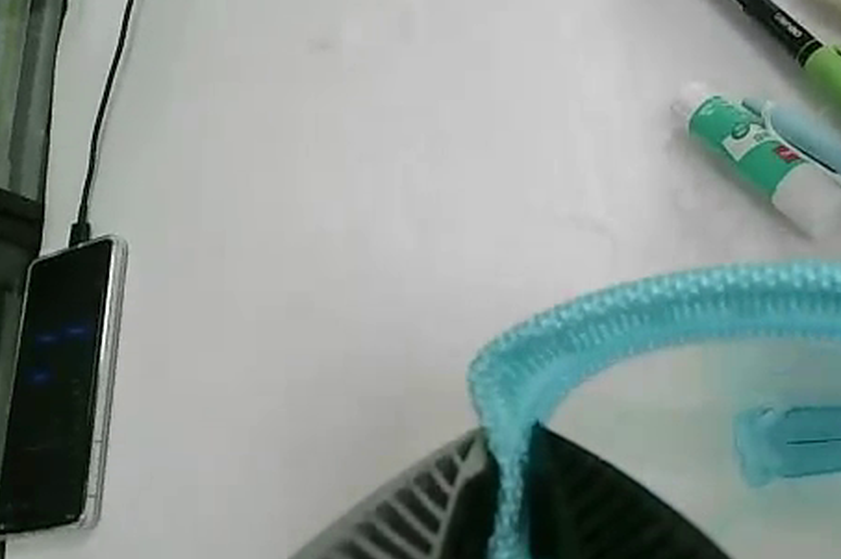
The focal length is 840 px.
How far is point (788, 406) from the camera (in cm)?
25.0
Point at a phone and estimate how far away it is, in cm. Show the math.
Position in the image: (54, 378)
Endpoints: (46, 531), (76, 245)
Apparent size = √((76 − 46)² + (531 − 245)²) = 288 px
Actual size ≈ 12.1 cm
Distance = focal length × actual size / apparent size = 840 × 12.1 / 288 = 35.3 cm
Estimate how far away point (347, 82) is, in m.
0.33
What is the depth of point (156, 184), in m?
0.36
